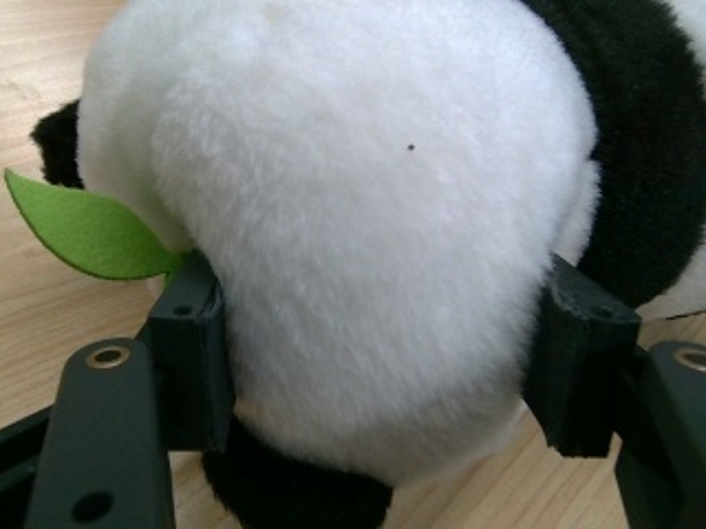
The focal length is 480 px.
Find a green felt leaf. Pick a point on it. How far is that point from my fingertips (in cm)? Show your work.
Where the fingertips would meet: at (362, 273), depth ≈ 11.2 cm
Green felt leaf: at (87, 228), depth ≈ 11.8 cm
Forward = object depth - fingertip depth = 11.8 - 11.2 = 0.6 cm
Right of the fingertips ≈ -6.7 cm
Down from the fingertips ≈ -1.1 cm
Total distance = √(forward² + right² + down²) = √(0.6² + (-6.7)² + (-1.1)²) = 6.8 cm
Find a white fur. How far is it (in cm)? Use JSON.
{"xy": [263, 102], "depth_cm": 9.3}
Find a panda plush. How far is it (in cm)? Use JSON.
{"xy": [387, 148], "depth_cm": 9.0}
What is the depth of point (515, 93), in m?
0.09
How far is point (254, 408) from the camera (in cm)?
8.8
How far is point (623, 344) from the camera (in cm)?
7.0
